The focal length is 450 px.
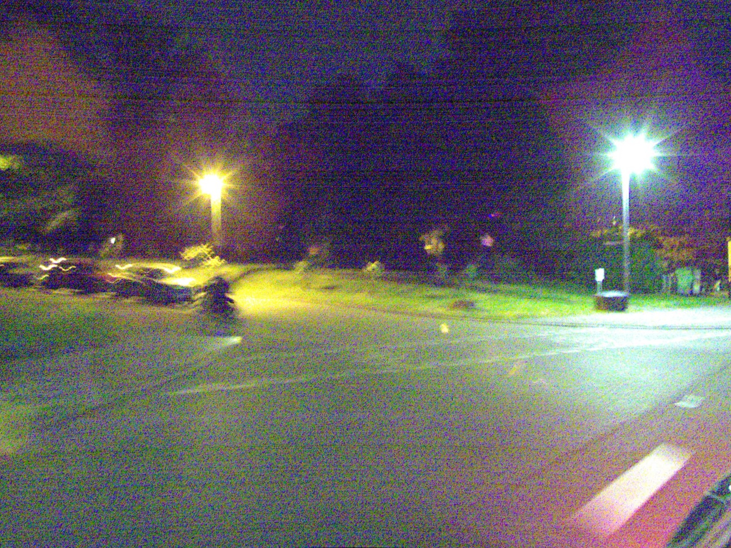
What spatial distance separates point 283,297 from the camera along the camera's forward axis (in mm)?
21975

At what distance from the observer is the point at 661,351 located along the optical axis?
8551mm

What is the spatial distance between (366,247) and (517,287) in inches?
434

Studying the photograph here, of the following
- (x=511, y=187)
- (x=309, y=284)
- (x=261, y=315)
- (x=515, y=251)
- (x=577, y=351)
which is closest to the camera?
(x=577, y=351)

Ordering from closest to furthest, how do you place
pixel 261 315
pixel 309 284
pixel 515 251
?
pixel 261 315 → pixel 309 284 → pixel 515 251

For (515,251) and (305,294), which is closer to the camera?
(305,294)

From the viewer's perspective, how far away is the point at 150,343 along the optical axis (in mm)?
8699

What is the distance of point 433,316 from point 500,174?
16.5m

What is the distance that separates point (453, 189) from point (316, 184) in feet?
36.0

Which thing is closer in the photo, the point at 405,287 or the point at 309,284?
the point at 405,287

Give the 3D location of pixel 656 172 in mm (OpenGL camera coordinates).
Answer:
(19323, 6488, -30524)

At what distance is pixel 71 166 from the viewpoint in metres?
13.7

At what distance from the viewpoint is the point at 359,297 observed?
19.9 meters

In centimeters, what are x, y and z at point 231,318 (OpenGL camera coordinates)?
(-387, -124, -1308)

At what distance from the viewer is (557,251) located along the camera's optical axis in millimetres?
27675

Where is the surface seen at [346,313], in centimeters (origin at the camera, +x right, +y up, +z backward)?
(-66, -128, -1556)

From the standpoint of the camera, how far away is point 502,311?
50.3ft

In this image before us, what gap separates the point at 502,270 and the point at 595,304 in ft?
29.6

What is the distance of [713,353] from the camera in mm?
8579

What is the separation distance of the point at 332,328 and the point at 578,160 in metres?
30.1

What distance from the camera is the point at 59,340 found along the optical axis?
8.25 m

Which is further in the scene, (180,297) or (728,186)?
(728,186)

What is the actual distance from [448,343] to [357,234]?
22.9 metres
